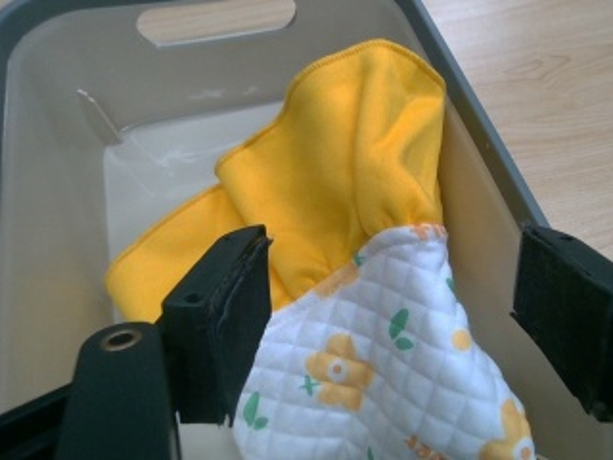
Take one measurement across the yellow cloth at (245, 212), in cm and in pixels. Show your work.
Physical span ≈ 16.9 cm
Edge pixels: (108, 286), (441, 108)
Span in pixels = √((441 − 108)² + (286 − 108)²) = 378 px
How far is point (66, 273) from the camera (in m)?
0.180
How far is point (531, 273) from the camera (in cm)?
9.4
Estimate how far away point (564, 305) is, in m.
0.083
